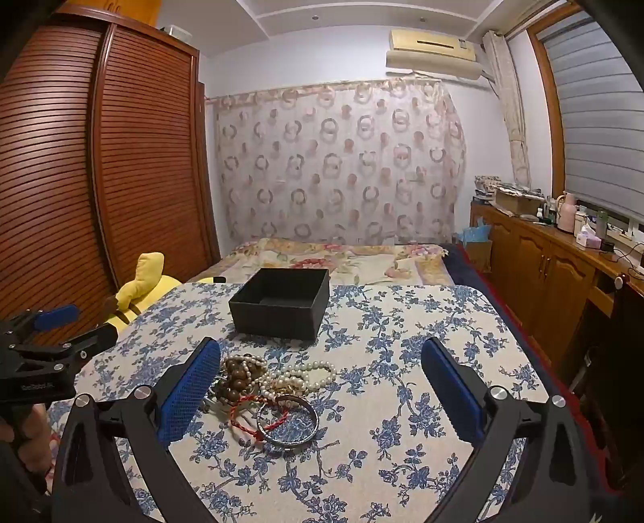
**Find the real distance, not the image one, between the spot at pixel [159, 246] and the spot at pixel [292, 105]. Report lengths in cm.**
169.3 centimetres

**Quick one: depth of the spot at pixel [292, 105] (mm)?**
1855 millimetres

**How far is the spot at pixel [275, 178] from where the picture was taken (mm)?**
2137 millimetres

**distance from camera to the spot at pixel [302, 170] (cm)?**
208.1 centimetres

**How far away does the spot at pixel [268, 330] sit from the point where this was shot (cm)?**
34.9 centimetres

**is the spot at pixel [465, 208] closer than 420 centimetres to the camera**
yep

